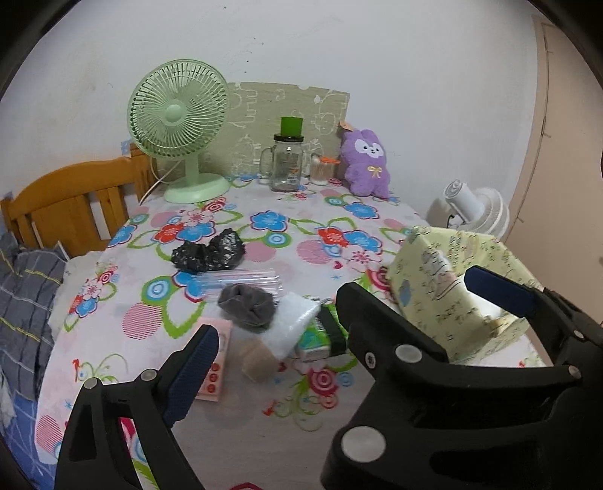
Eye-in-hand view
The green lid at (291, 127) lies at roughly 47.1 cm from the camera.
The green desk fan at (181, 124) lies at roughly 33.1 cm from the camera.
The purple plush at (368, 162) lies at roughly 56.8 cm from the camera.
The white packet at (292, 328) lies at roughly 20.4 cm from the camera.
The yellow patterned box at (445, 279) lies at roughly 19.5 cm from the camera.
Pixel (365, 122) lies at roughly 60.7 cm from the camera.
